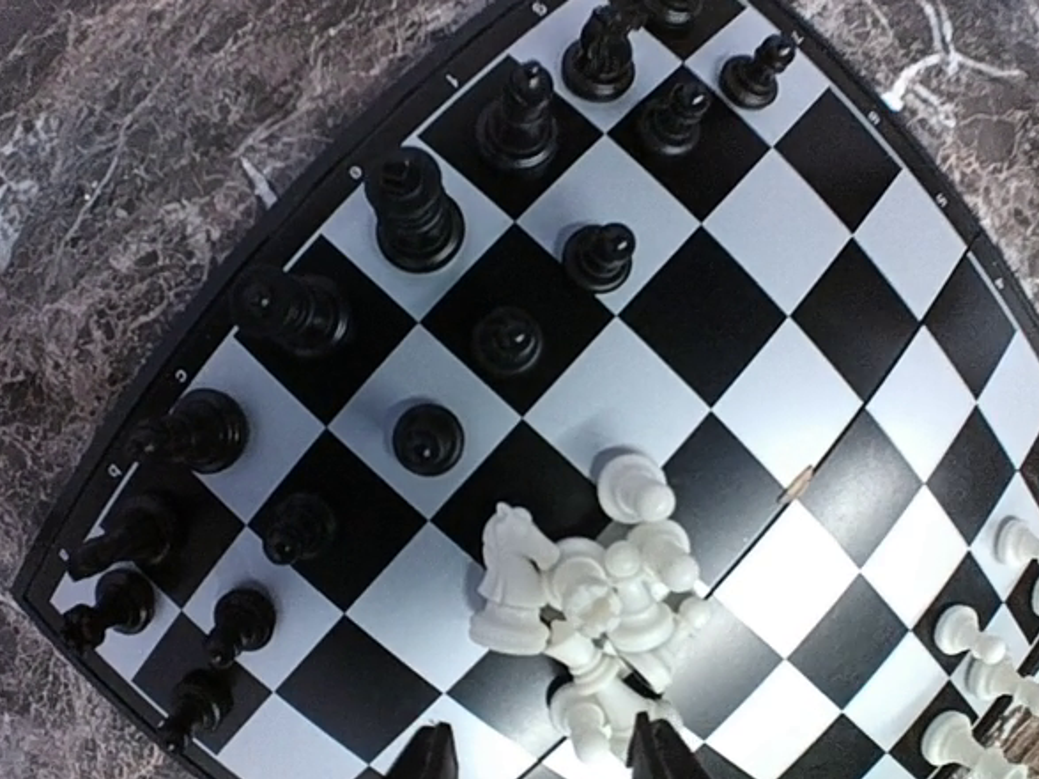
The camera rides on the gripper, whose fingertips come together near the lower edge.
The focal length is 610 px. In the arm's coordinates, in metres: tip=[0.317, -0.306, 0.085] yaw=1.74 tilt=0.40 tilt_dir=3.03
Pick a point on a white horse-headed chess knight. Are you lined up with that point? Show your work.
White horse-headed chess knight: pixel (507, 627)
Spot straight below the gripper: (519, 646)
Gap right in the picture ≈ -0.003 m
Gap up in the picture ≈ 0.012 m
Picture right, in the arm's axes = (cos(yaw), sin(yaw)) = (cos(1.74), sin(1.74)) = (-0.168, 0.986)
Picture up, in the arm's axes = (-sin(yaw), cos(yaw)) = (-0.986, -0.168)
Move = gap right * picture right + gap up * picture up = -0.003 * (-0.168, 0.986) + 0.012 * (-0.986, -0.168) = (-0.011, -0.005) m
Target = tip + move = (0.317, -0.306) + (-0.011, -0.005) = (0.306, -0.311) m
Length of the move = sqrt((-0.011)^2 + (-0.005)^2) = 0.012 m
Lined up (within 0.02 m)? 0.012 < 0.02, so yes
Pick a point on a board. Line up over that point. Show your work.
Board: pixel (818, 310)
Spot straight below the gripper: (519, 646)
Gap right in the picture ≈ 0.078 m
Gap up in the picture ≈ 0.081 m
Picture right, in the arm's axes = (cos(yaw), sin(yaw)) = (cos(1.74), sin(1.74)) = (-0.168, 0.986)
Picture up, in the arm's axes = (-sin(yaw), cos(yaw)) = (-0.986, -0.168)
Move = gap right * picture right + gap up * picture up = 0.078 * (-0.168, 0.986) + 0.081 * (-0.986, -0.168) = (-0.093, 0.063) m
Target = tip + move = (0.317, -0.306) + (-0.093, 0.063) = (0.224, -0.243) m
Length of the move = sqrt((-0.093)^2 + 0.063^2) = 0.112 m
Lined up already (within 0.02 m)? 0.112 >= 0.02, so no
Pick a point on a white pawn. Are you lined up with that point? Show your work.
White pawn: pixel (960, 636)
Spot straight below the gripper: (519, 646)
Gap right in the picture ≈ 0.132 m
Gap up in the picture ≈ -0.013 m
Picture right, in the arm's axes = (cos(yaw), sin(yaw)) = (cos(1.74), sin(1.74)) = (-0.168, 0.986)
Picture up, in the arm's axes = (-sin(yaw), cos(yaw)) = (-0.986, -0.168)
Move = gap right * picture right + gap up * picture up = 0.132 * (-0.168, 0.986) + (-0.013) * (-0.986, -0.168) = (-0.009, 0.132) m
Target = tip + move = (0.317, -0.306) + (-0.009, 0.132) = (0.308, -0.174) m
Length of the move = sqrt((-0.009)^2 + 0.132^2) = 0.132 m
Lined up (within 0.02 m)? 0.132 >= 0.02, so no
